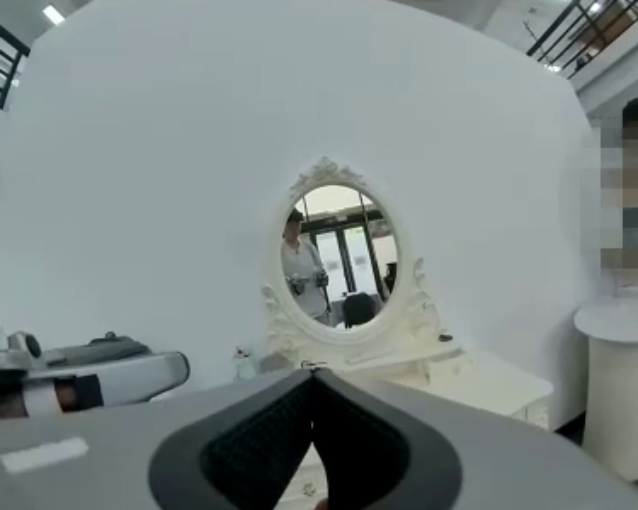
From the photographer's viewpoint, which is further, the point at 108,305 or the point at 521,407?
the point at 108,305

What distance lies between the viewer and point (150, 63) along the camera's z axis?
1027 millimetres

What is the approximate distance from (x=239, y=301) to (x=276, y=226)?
0.323m

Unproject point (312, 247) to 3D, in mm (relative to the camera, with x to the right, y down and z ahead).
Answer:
(-27, -31, 1026)

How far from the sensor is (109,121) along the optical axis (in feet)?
3.337

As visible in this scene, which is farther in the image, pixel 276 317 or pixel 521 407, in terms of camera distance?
pixel 276 317

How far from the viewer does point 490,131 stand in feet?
3.337

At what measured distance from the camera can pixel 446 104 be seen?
1.024 metres

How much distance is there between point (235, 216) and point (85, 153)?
0.964m

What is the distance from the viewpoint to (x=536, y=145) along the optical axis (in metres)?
1.020

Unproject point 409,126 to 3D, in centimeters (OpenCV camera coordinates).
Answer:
(39.1, -55.4, 100.9)

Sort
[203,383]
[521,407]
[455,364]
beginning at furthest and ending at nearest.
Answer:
1. [203,383]
2. [455,364]
3. [521,407]

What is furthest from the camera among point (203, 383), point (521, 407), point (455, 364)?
point (203, 383)

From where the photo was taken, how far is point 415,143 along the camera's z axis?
100.4 centimetres

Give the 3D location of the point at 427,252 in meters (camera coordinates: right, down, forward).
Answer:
(0.430, -0.009, 0.975)

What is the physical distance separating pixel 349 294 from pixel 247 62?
3.844 ft

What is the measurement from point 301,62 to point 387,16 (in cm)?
61.3

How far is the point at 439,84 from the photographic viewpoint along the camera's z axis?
1034 millimetres

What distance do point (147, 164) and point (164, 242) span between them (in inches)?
15.11

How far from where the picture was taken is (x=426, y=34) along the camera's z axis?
1066 mm

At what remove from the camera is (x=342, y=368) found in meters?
0.854

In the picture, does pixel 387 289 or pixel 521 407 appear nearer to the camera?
pixel 521 407

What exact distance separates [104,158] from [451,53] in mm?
1864
